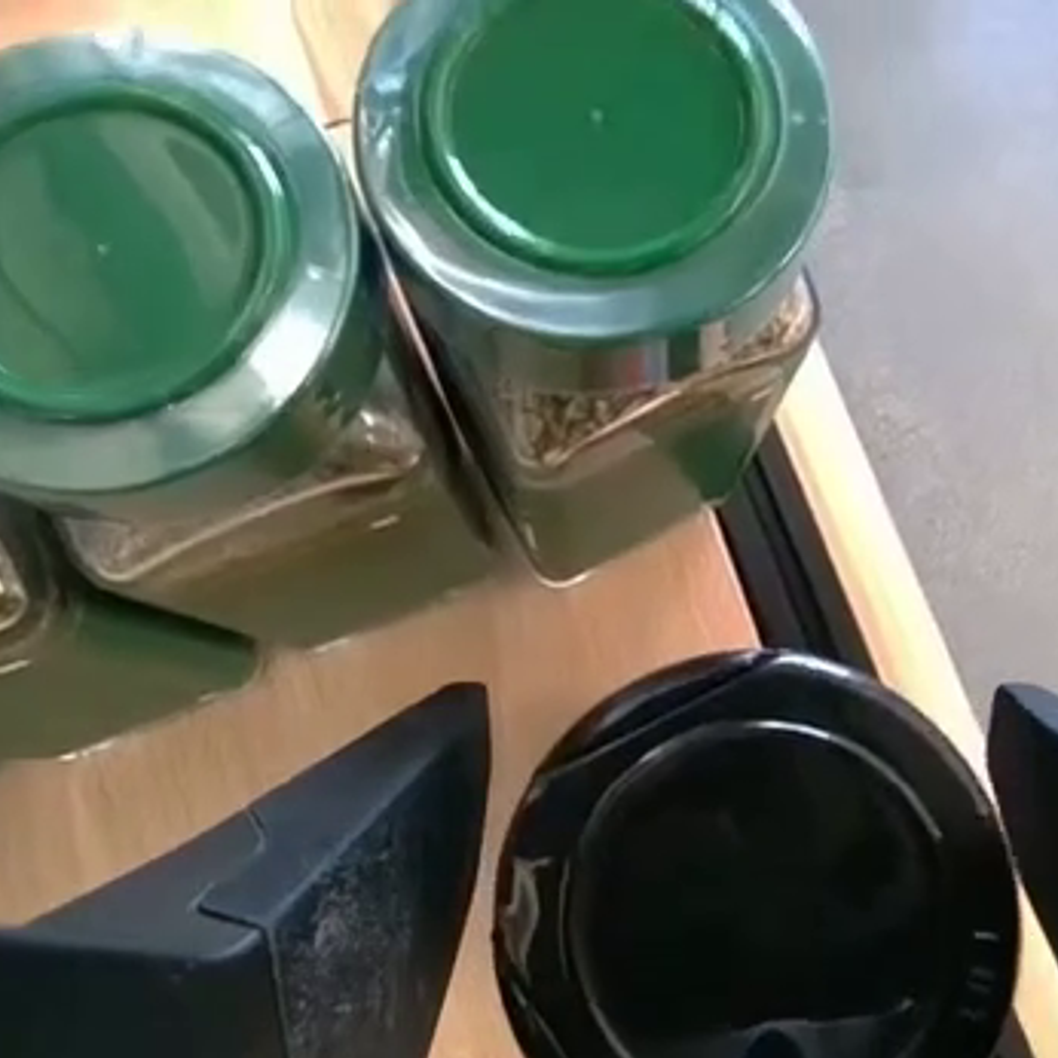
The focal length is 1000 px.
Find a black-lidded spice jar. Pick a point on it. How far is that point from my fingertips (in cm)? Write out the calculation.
Where the fingertips would meet: at (750, 730), depth ≈ 10.9 cm
Black-lidded spice jar: at (756, 873), depth ≈ 8.5 cm
Ahead = object depth − fingertip depth = 8.5 − 10.9 = -2.4 cm
Right of the fingertips ≈ -0.2 cm
Down from the fingertips ≈ 0.8 cm
Distance = √(ahead² + right² + down²) = √((-2.4)² + (-0.2)² + 0.8²) = 2.5 cm
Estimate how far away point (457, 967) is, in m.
0.176
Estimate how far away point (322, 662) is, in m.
0.184
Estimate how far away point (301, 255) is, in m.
0.086
